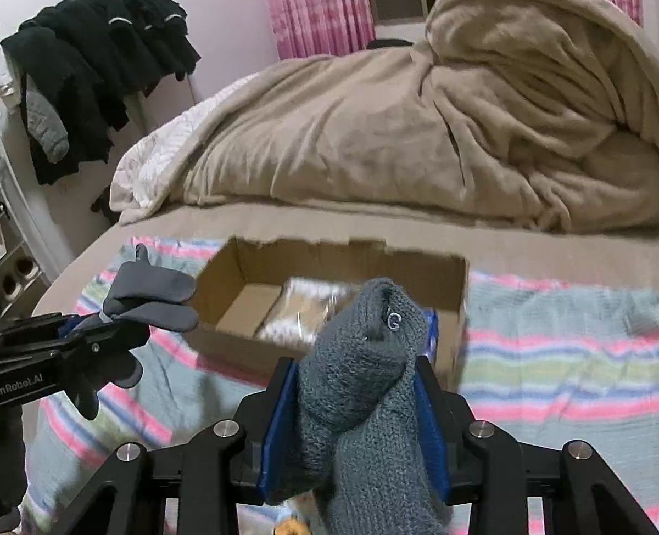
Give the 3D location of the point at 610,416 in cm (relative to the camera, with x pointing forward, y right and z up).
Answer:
(18.5, 22.9, -12.2)

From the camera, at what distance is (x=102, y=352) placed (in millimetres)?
163

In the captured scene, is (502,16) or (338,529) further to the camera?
(502,16)

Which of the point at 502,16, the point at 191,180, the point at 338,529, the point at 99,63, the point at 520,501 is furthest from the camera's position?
the point at 99,63

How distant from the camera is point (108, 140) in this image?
3.681 feet

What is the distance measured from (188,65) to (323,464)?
204.6cm

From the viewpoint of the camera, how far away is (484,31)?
0.355 metres

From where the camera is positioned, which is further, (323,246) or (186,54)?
(186,54)

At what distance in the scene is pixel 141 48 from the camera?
1.237 meters

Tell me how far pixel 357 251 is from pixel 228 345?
0.145m

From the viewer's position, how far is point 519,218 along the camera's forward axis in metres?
0.440

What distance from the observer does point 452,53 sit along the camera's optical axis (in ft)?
1.445

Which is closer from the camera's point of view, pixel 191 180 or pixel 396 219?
pixel 396 219

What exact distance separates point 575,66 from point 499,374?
39.9 cm

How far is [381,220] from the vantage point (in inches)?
20.15

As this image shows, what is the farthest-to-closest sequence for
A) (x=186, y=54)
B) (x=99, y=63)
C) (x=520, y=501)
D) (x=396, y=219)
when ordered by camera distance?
(x=186, y=54)
(x=99, y=63)
(x=396, y=219)
(x=520, y=501)

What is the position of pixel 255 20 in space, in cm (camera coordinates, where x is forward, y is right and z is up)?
(231.3, -68.2, 213.6)

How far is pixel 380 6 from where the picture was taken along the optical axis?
7.230ft

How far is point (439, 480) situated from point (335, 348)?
0.056m

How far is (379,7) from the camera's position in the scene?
2215 millimetres

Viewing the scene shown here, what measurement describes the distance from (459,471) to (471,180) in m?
0.435

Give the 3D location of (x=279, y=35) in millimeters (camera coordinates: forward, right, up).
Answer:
(2536, -487, 2103)

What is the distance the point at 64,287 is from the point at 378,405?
0.763m
